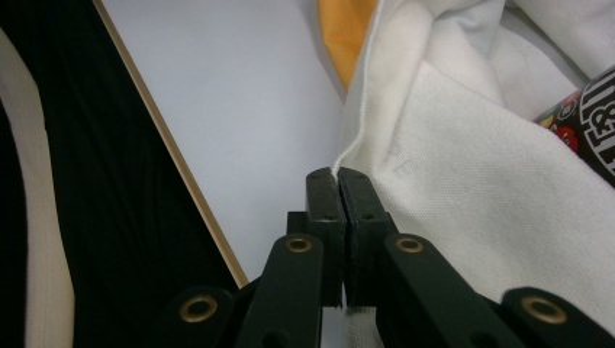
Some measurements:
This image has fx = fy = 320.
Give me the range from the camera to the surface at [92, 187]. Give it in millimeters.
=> 200 mm
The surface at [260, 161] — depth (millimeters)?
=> 157 mm
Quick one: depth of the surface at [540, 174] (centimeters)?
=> 9 cm
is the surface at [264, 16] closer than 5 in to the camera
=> No
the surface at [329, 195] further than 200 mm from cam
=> No
